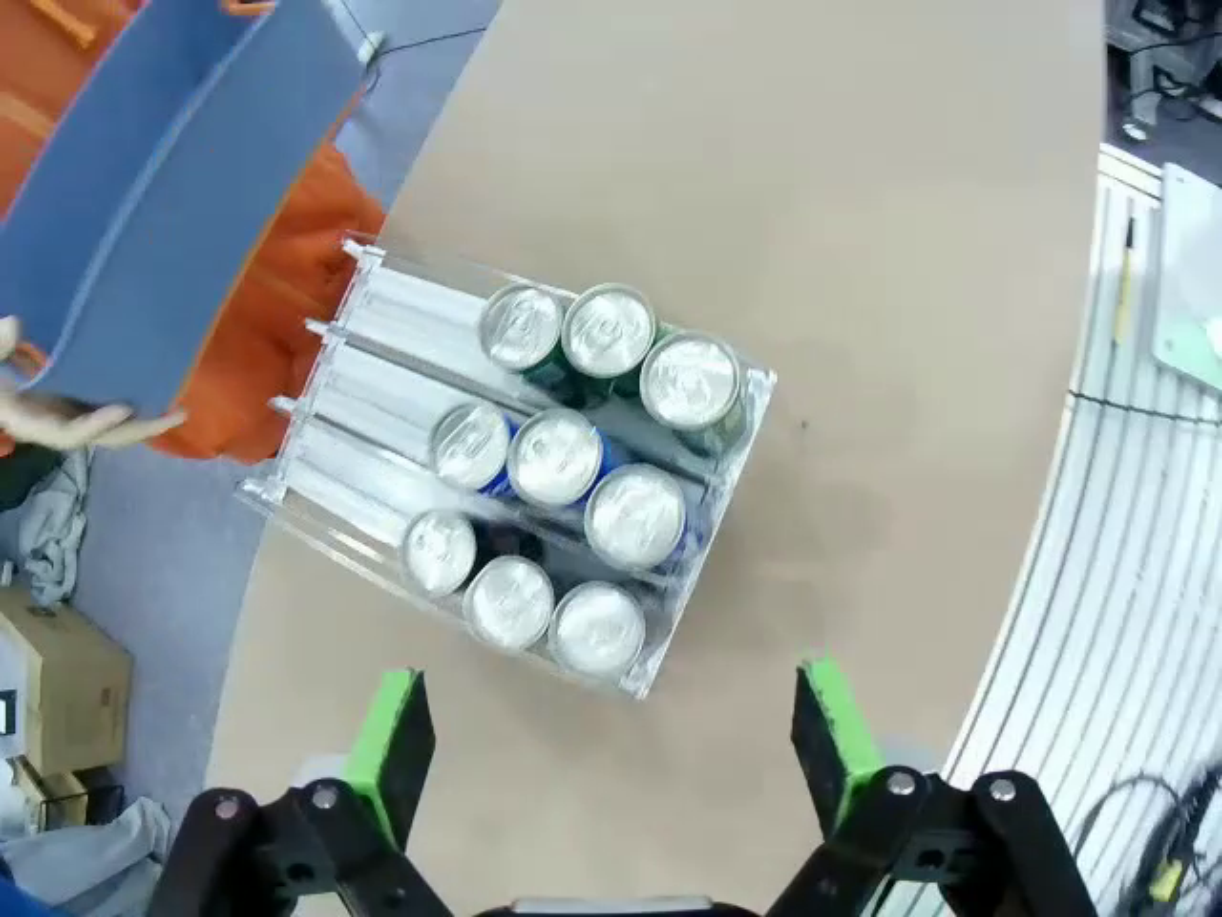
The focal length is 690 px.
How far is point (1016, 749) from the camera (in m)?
0.518
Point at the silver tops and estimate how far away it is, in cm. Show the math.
Pixel: (558, 461)
Endpoints: (508, 458), (600, 458)
Span in pixels = 600 − 508 = 92 px
Actual span ≈ 5.1 cm
Depth = focal length × actual span / span in pixels = 690 × 5.1 / 92 = 38.2 cm
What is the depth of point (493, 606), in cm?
38.2
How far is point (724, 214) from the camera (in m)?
0.510
